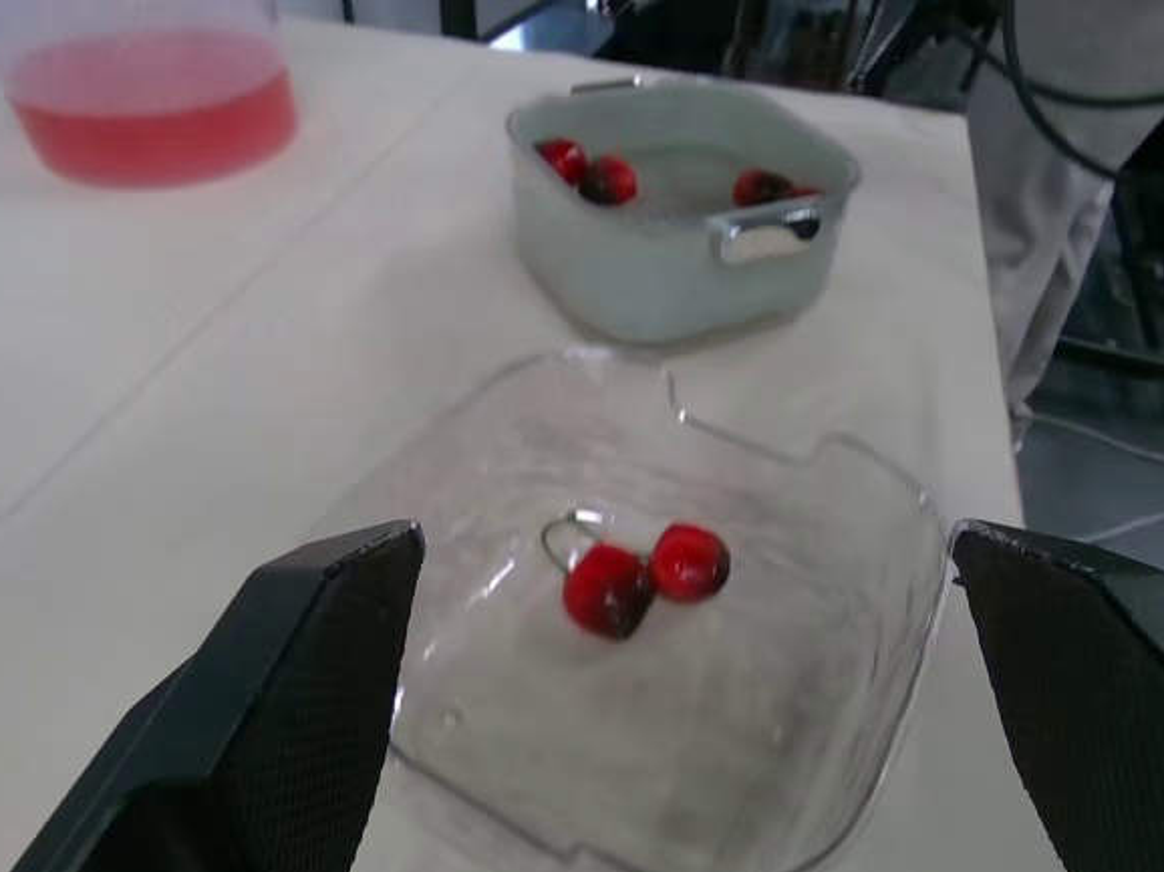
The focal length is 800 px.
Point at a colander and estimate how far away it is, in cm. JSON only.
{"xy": [639, 282], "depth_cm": 35.5}
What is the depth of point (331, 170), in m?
0.511
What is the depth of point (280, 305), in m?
0.408
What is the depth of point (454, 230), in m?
0.464
